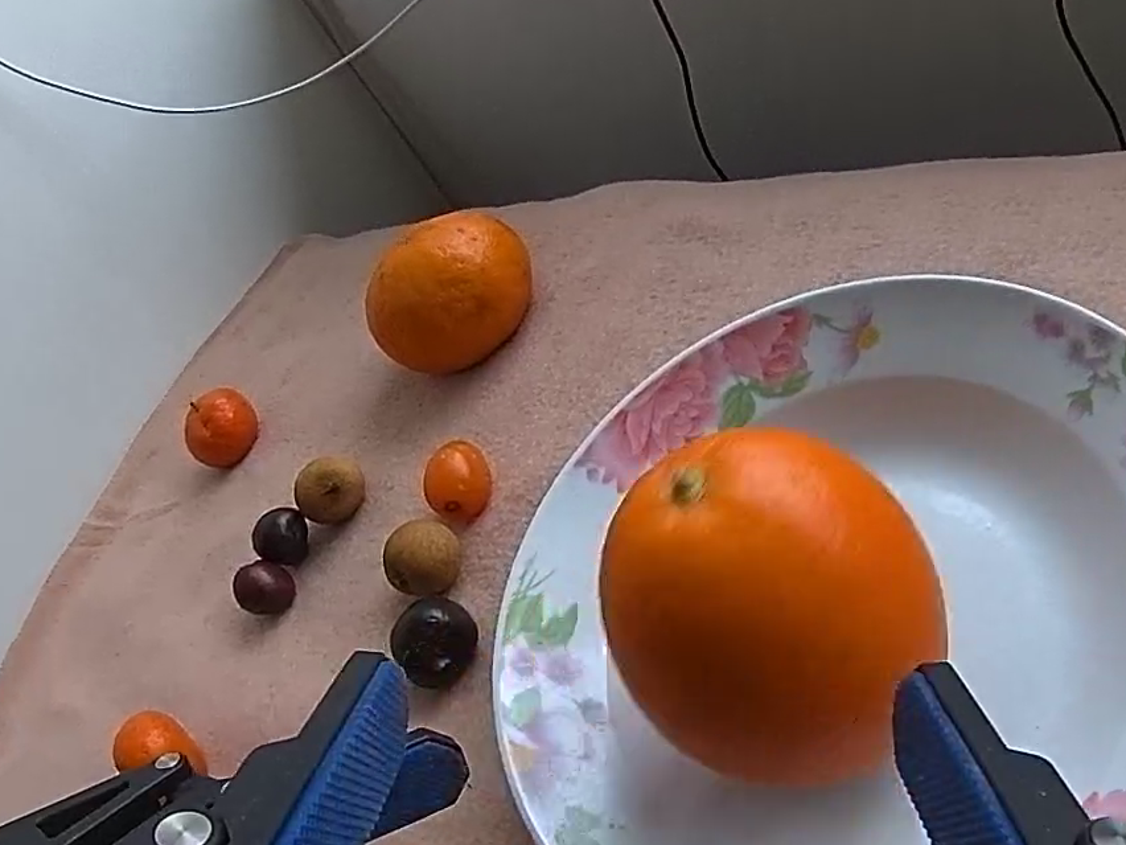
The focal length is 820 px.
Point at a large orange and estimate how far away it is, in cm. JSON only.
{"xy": [773, 599], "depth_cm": 12.4}
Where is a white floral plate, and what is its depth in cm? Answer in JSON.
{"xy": [1075, 491], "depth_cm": 17.4}
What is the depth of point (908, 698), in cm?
10.5
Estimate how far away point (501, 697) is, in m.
0.186
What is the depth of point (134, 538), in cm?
38.1
